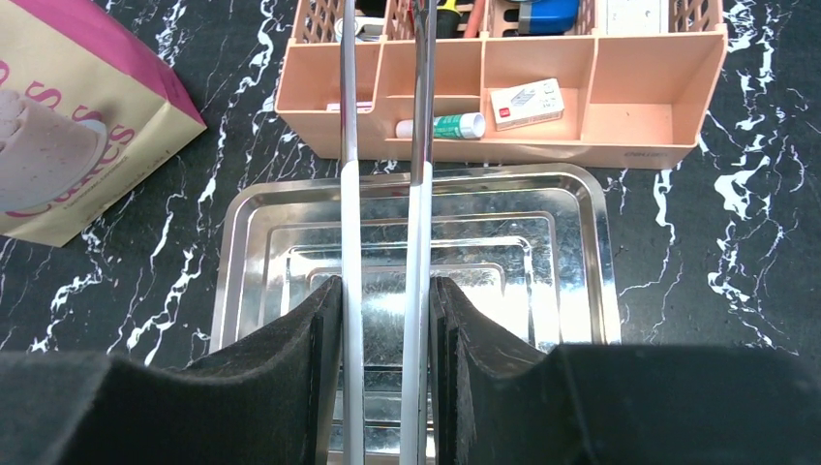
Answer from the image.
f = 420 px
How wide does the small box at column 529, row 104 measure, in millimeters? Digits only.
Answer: 33
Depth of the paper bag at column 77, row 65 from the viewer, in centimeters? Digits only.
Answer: 32
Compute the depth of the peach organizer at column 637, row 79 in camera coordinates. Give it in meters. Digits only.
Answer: 0.34
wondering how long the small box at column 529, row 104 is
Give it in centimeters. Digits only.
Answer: 6
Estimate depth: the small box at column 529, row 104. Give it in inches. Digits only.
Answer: 14
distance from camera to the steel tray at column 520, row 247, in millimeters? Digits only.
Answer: 359
